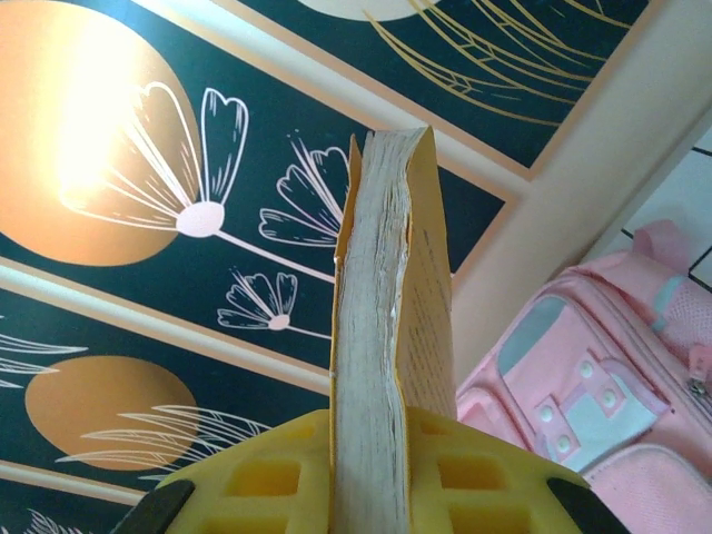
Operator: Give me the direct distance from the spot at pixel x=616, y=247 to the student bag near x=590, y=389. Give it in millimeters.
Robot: Straight-line distance, the spot at pixel x=616, y=247 to the student bag near x=590, y=389: 181 mm.
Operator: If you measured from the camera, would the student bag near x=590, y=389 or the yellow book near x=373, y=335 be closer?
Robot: Of the two, the student bag near x=590, y=389 and the yellow book near x=373, y=335, the one nearest the camera is the yellow book.
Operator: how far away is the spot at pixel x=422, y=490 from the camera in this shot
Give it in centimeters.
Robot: The depth of the spot at pixel x=422, y=490 is 6.1 cm.
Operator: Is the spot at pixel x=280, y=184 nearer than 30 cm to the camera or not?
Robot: No
